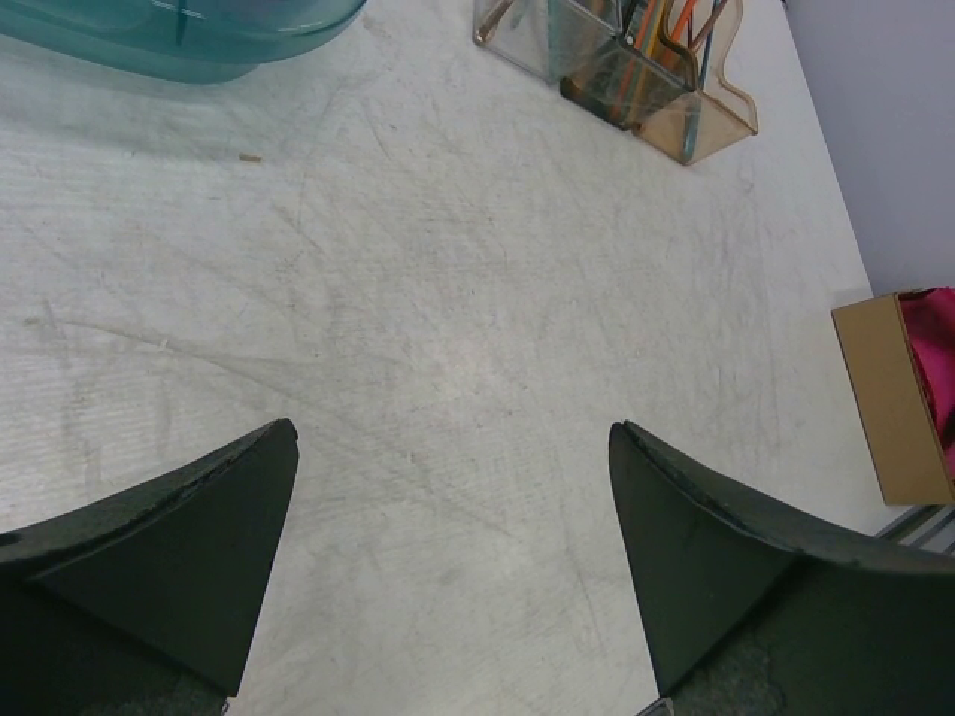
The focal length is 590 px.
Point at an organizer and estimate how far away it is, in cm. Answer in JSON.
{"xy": [187, 41], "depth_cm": 20.3}
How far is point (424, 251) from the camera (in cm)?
33.6
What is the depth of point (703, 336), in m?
0.47
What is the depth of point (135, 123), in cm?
26.0
